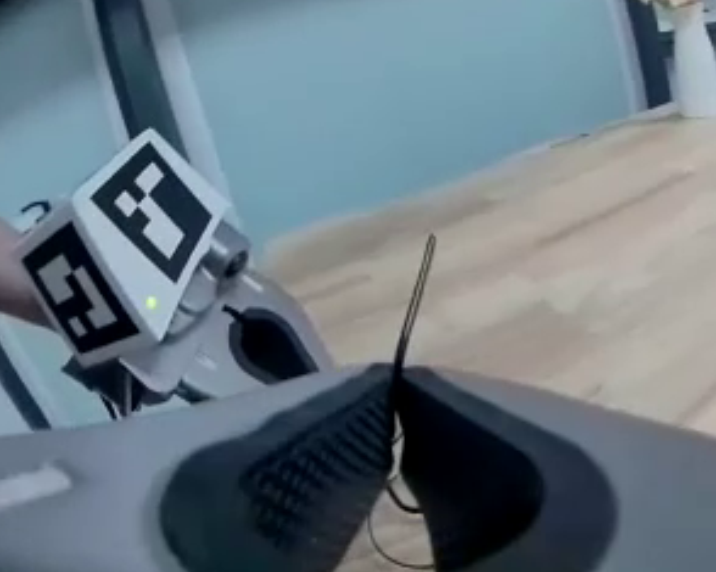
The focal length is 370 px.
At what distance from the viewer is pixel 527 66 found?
1.005 meters

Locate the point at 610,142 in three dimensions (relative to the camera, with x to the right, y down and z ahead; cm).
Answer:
(51.5, -26.9, 60.7)

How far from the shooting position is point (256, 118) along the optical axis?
97.6cm

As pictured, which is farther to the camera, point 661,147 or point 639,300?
point 661,147

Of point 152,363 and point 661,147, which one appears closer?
point 152,363

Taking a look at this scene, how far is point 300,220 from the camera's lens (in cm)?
111.5

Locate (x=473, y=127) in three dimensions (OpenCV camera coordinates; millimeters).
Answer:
(375, -501, 1068)

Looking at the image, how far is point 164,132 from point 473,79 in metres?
0.943

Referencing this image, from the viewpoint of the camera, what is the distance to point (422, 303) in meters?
0.353

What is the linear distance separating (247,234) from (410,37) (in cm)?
79.2

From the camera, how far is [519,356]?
24.4 centimetres

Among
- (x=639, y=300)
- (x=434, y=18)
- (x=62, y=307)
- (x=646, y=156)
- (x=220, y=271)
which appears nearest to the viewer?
(x=62, y=307)

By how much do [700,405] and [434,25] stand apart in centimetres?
115.9

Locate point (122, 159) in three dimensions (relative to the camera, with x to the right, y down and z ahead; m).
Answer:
(-0.108, -0.052, 0.147)

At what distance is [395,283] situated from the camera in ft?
1.337

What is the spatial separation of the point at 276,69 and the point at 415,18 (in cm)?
45.7

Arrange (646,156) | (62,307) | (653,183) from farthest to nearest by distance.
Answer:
1. (646,156)
2. (653,183)
3. (62,307)

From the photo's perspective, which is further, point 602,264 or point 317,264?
point 317,264

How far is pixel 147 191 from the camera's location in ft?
0.514

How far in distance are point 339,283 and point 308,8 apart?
89.4 cm

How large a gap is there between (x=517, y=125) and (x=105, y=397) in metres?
1.267

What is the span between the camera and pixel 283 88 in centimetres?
95.2

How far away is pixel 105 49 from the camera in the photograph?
769mm
